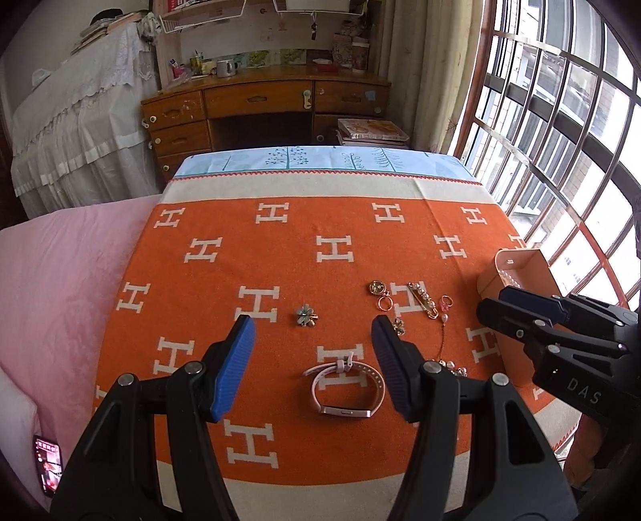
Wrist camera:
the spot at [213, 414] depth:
59 mm
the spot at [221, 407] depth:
65 mm
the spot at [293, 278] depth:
285 mm
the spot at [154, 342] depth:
220 mm
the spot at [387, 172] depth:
448 mm
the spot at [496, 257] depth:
257 mm
